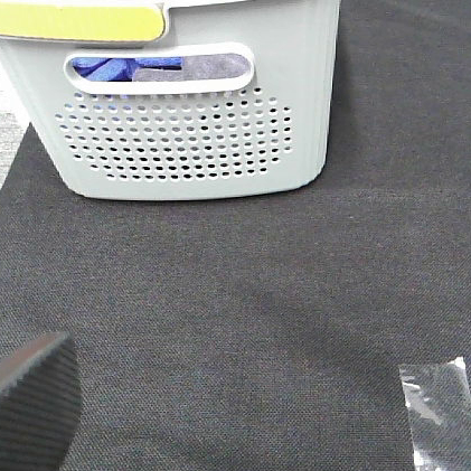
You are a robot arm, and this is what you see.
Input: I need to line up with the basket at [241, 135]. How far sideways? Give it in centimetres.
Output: left by 3.5
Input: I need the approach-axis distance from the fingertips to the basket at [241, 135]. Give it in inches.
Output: 12.2
